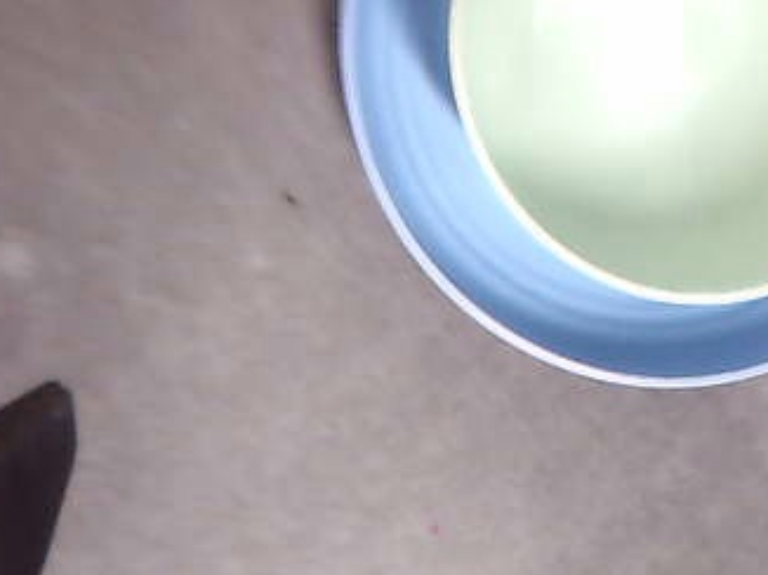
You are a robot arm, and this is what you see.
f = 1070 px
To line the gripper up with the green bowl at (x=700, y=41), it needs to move 71 millimetres right.
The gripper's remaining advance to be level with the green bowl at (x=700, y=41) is 228 millimetres.
